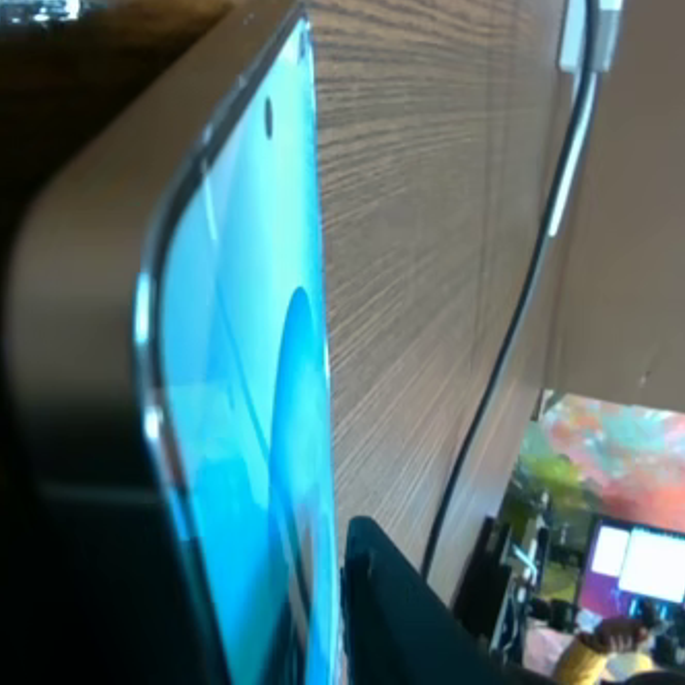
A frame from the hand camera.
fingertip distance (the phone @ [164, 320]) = 2.4 inches
